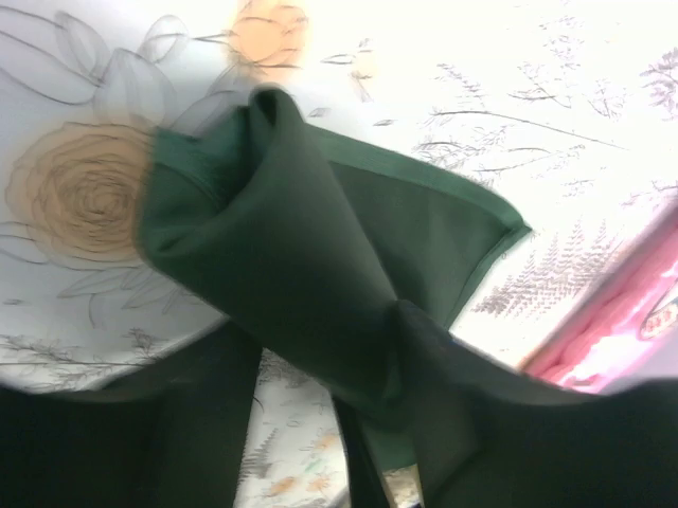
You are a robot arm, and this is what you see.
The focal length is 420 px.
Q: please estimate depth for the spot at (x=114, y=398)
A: 5.8 centimetres
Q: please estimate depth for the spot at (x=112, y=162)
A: 9.8 centimetres
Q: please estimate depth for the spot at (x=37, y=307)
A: 11.0 centimetres
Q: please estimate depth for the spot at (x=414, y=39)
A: 12.0 centimetres
